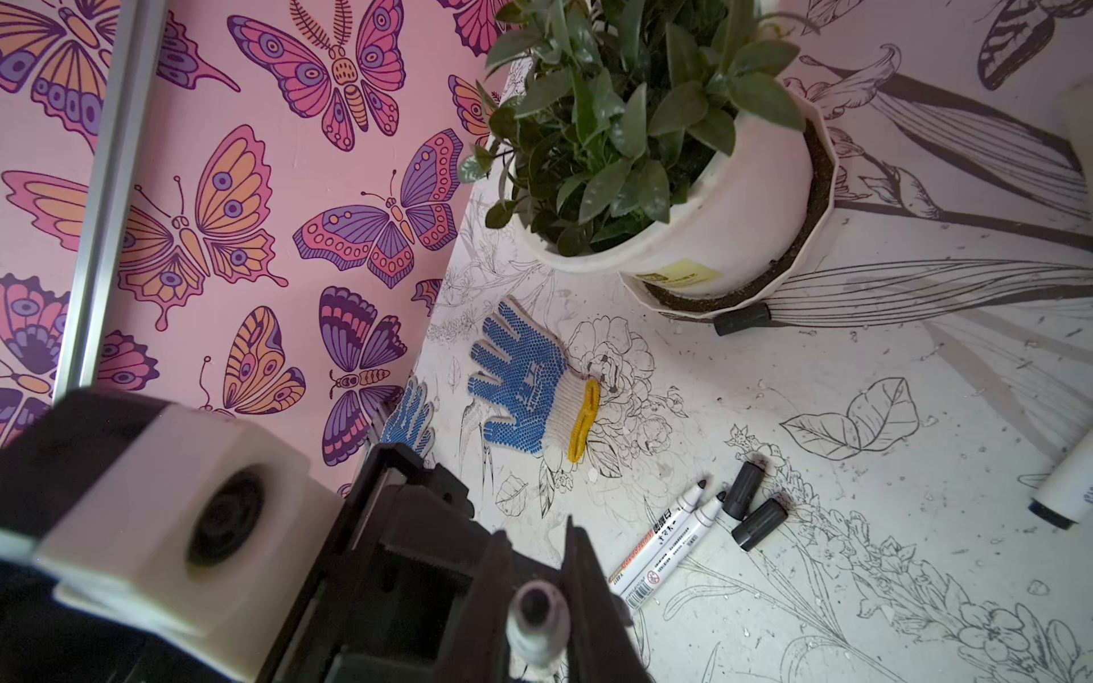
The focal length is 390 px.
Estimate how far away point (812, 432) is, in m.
0.23
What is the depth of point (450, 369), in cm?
56.2
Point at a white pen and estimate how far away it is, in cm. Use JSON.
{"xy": [658, 570], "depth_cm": 27.8}
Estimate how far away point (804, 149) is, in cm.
23.6
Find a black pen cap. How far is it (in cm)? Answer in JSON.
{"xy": [764, 520], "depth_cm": 23.6}
